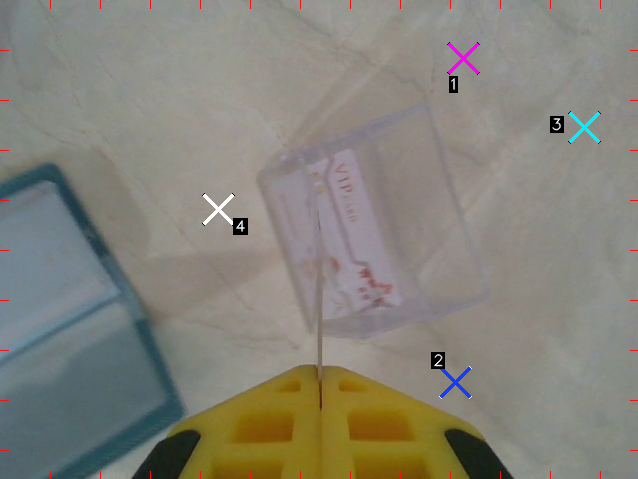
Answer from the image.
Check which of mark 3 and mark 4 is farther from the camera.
mark 3

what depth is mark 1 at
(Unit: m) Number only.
0.270

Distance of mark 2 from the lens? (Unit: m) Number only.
0.259

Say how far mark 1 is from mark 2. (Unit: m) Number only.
0.222

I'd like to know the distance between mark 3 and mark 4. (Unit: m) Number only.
0.274

